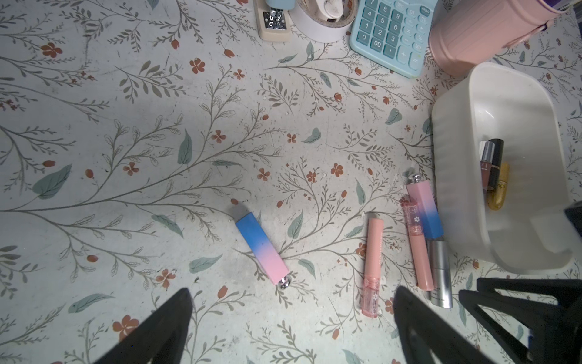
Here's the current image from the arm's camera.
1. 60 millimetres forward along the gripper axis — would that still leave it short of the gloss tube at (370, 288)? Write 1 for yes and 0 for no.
1
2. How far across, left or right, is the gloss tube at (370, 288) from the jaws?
91 millimetres to the right
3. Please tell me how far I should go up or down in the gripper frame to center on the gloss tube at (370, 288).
118 millimetres down
